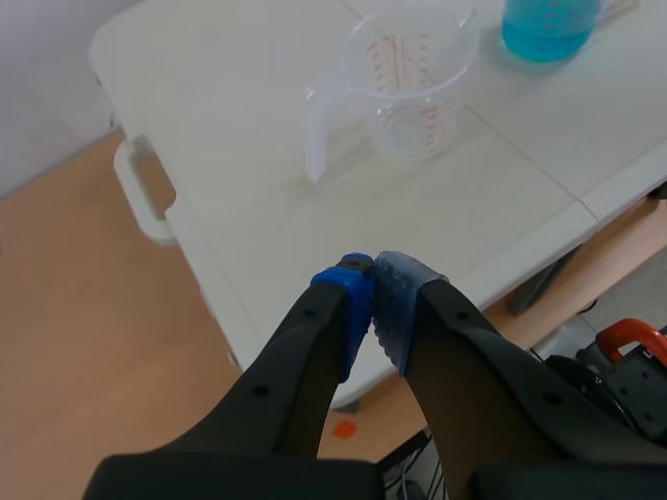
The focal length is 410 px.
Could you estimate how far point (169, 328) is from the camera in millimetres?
562

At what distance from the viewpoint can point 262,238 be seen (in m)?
0.332

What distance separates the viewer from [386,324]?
119 mm

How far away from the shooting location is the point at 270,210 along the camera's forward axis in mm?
344

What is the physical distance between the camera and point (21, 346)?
58.8 cm

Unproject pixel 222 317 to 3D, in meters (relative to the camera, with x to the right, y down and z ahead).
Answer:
(-0.086, 0.044, 0.306)

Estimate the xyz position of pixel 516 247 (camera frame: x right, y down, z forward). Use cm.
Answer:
(13.1, -0.8, 29.8)

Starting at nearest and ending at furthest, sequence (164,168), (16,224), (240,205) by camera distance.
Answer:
(240,205) < (164,168) < (16,224)

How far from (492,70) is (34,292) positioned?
0.696m

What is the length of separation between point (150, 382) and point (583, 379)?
0.510 m

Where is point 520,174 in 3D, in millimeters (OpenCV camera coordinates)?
(144, -66, 320)

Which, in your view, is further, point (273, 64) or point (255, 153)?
point (273, 64)

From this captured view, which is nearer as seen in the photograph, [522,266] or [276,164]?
[522,266]

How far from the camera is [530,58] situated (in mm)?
364

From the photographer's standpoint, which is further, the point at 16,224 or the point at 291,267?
the point at 16,224

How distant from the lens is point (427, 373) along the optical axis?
9.8 centimetres

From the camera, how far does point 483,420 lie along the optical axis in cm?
7.5

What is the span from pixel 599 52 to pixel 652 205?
26.7 cm

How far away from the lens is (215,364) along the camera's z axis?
529mm

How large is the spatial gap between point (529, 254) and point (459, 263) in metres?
0.050

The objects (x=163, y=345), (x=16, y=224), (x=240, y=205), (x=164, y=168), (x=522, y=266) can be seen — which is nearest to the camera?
(x=522, y=266)

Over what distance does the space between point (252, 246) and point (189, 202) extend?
0.257ft

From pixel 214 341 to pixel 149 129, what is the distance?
0.905 ft
